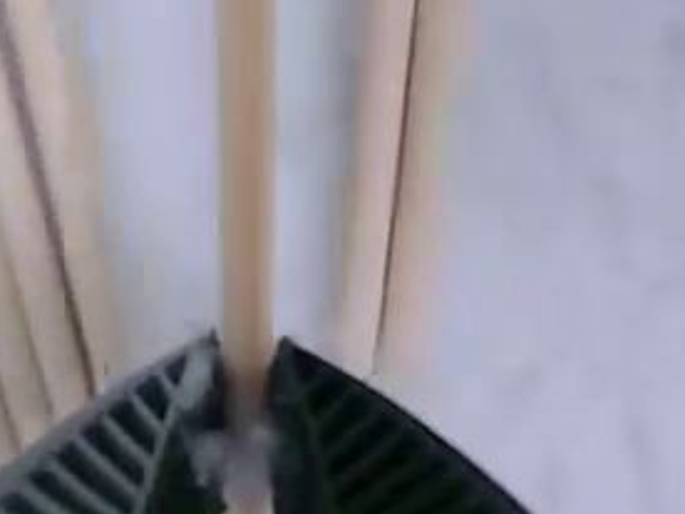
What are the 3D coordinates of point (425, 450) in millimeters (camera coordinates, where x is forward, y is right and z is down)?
(113, 8, 19)

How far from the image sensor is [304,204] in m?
0.15

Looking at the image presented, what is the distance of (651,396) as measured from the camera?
0.17 m

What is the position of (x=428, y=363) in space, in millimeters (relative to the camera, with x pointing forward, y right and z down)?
(162, 12, 15)

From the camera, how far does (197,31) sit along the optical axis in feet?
0.45

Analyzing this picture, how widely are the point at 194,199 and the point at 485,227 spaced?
39mm

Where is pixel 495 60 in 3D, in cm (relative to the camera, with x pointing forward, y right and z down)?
(14.0, 1.9, -2.4)

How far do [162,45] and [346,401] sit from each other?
0.05 meters

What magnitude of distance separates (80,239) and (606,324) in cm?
7.3

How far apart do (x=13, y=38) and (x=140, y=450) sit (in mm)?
57

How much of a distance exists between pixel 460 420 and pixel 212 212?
0.05 meters

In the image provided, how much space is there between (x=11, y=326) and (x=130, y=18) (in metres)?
0.05

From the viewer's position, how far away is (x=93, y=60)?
139 mm

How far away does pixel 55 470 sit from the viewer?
0.345 ft

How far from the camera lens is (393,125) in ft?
0.47

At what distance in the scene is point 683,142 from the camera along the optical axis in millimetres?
148

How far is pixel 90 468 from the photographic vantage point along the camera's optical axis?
0.11 m

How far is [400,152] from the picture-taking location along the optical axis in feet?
0.48
